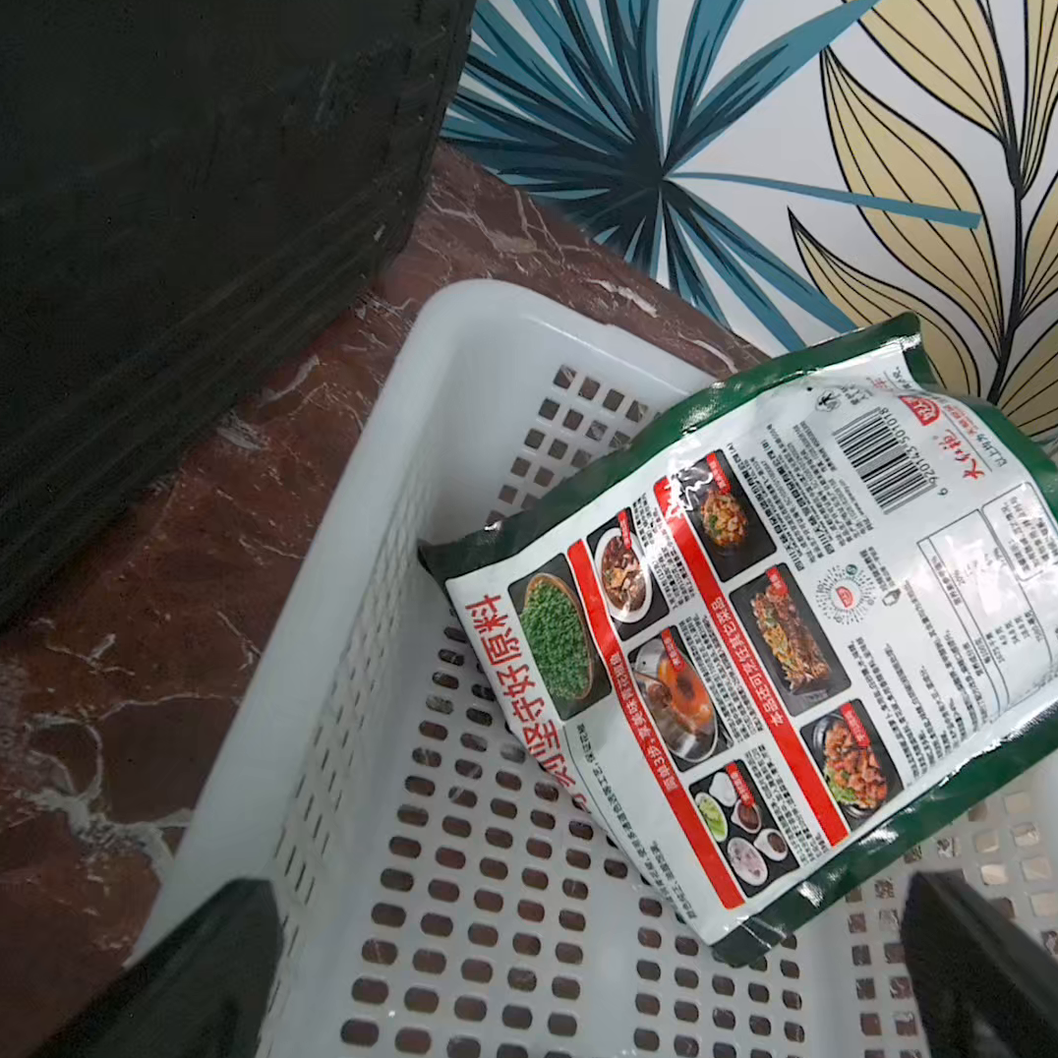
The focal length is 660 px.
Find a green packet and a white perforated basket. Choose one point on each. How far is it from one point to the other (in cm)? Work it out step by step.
Green packet: at (784, 625), depth ≈ 23.0 cm
White perforated basket: at (483, 950), depth ≈ 21.3 cm
Difference in the image plane ≈ 14.0 cm
Depth difference = 23.0 - 21.3 = 1.7 cm
Straight-line distance = √(difference in the image plane² + depth difference²) = √(14.0² + 1.7²) = 14.1 cm
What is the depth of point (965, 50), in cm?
40.1
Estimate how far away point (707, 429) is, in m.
0.254
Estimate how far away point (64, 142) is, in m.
0.128
